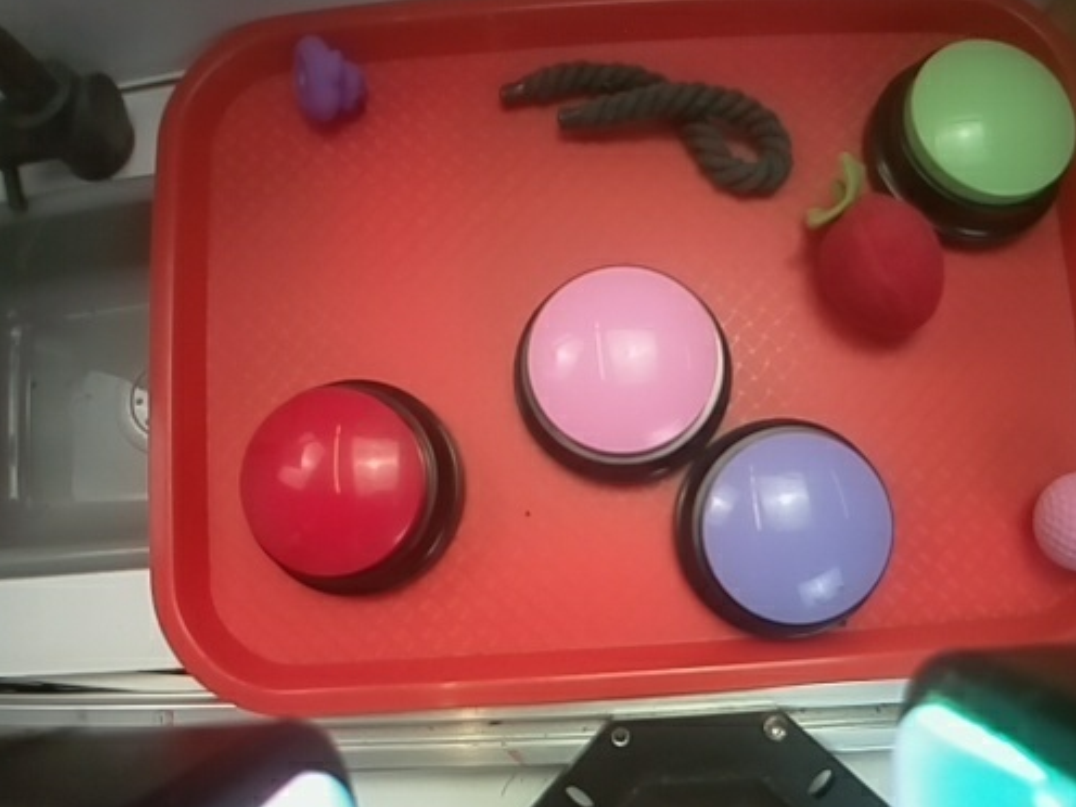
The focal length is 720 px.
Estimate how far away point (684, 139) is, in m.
0.299
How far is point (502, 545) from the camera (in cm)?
29.0
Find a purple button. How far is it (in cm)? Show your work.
Location: (797, 523)
Edges: (677, 529), (894, 529)
Span in pixels = 894 - 677 = 217 px
Actual span ≈ 8.2 cm
Distance from the camera = focal length * actual span / span in pixels = 720 * 8.2 / 217 = 27.2 cm
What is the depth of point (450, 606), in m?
0.288
